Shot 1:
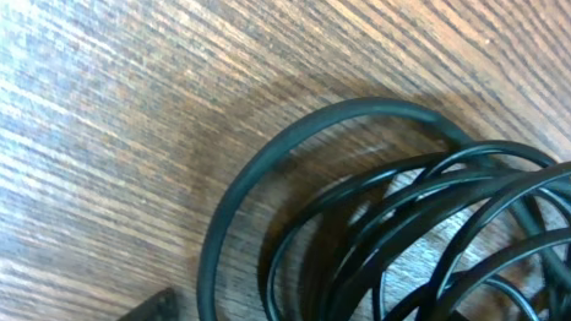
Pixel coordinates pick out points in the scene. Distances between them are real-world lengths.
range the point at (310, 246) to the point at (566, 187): 0.068 m
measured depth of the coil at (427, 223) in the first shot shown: 0.089 m
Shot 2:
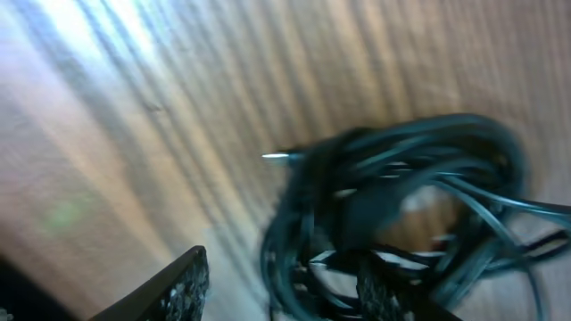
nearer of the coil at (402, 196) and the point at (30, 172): the coil at (402, 196)
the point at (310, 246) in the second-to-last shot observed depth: 0.103 m
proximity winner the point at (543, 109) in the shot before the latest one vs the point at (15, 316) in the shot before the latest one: the point at (15, 316) in the shot before the latest one
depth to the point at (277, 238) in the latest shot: 0.119 m
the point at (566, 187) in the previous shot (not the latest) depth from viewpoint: 0.098 m
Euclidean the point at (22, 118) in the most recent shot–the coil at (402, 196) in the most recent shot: 0.154 m
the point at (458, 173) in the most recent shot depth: 0.101 m
